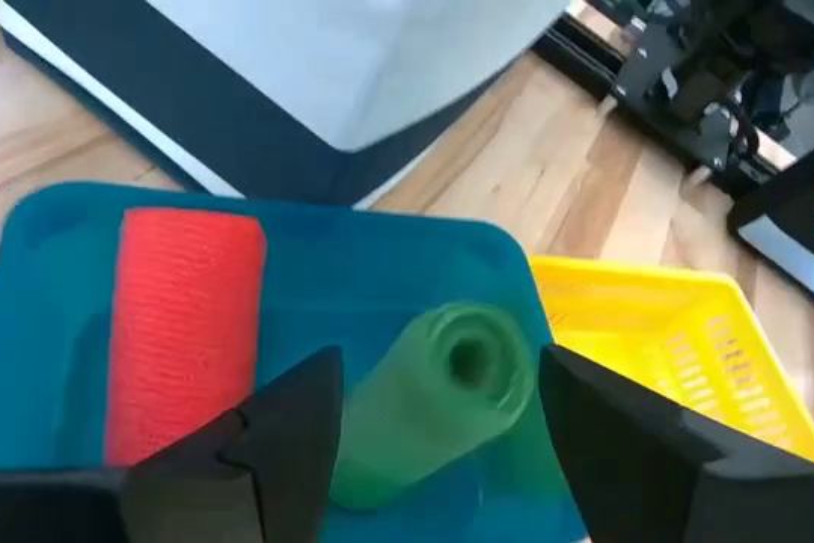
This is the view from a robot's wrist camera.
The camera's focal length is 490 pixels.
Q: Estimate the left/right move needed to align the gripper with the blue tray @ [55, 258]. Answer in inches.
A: From here, 5.0 in to the left.
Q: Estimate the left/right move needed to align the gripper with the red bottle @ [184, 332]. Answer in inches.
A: From here, 3.0 in to the left.
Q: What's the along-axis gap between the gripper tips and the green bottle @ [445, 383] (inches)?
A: Approx. 0.4 in.
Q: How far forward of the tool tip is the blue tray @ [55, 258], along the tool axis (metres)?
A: About 0.059 m along the axis.
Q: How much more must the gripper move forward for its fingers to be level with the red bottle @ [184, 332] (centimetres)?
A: 3.5 cm or so.
